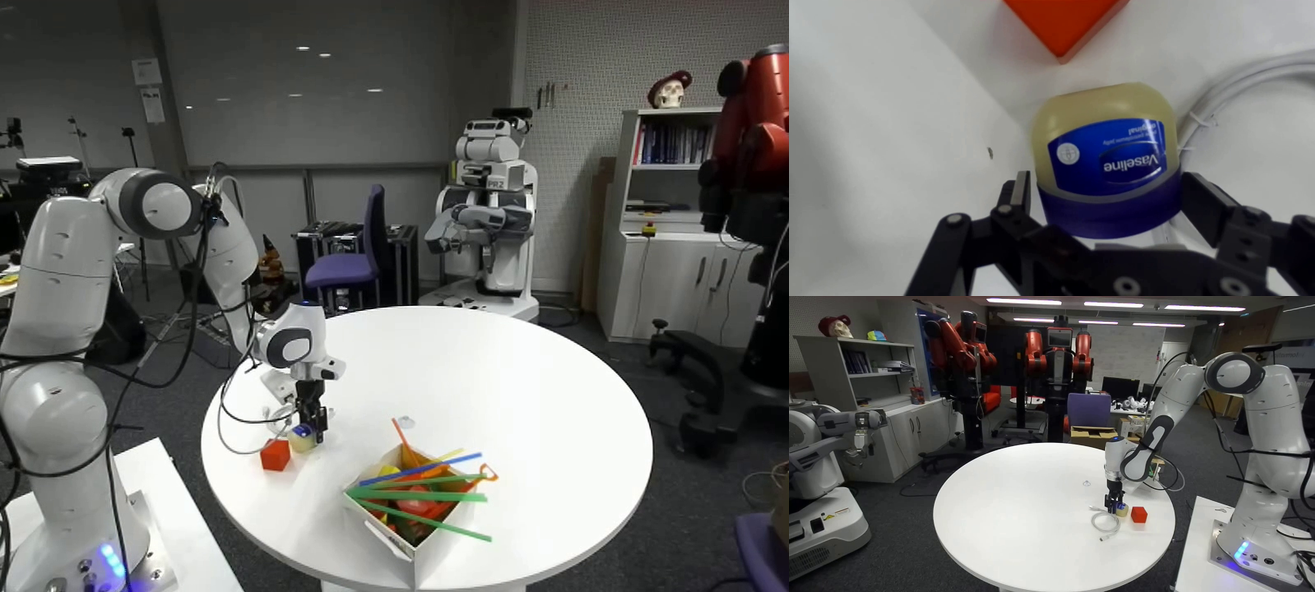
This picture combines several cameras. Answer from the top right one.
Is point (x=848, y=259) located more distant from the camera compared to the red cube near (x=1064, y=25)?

Yes.

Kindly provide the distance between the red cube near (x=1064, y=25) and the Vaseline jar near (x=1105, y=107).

~3.9 centimetres

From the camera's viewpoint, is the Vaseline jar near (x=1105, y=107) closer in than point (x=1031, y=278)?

No.

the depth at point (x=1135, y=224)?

Roughly 13.2 centimetres.

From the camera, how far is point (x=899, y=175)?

Approximately 18.2 centimetres.

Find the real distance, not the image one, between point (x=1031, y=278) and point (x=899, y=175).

I get 13.0 centimetres.

